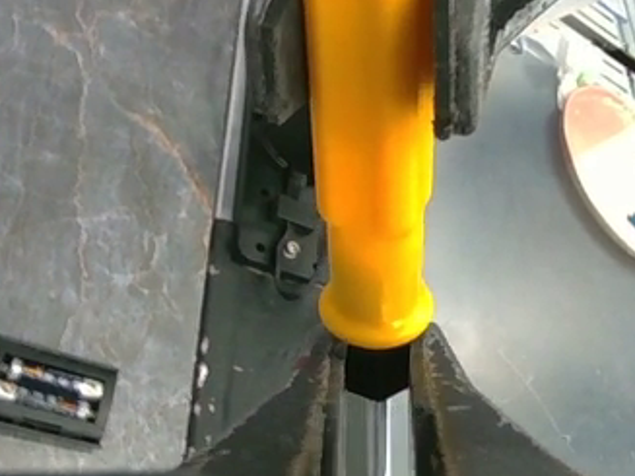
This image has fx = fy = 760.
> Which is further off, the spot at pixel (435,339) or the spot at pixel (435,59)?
the spot at pixel (435,339)
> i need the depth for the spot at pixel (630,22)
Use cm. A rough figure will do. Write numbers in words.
ninety-nine centimetres
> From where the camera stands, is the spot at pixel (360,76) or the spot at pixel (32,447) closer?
the spot at pixel (360,76)
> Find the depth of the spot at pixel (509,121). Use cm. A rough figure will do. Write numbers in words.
seventy centimetres
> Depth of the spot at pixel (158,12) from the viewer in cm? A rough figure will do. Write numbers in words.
fifty-one centimetres
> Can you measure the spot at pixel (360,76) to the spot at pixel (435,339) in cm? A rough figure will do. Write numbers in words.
five centimetres
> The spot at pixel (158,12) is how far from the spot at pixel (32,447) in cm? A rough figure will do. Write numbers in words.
twenty-nine centimetres
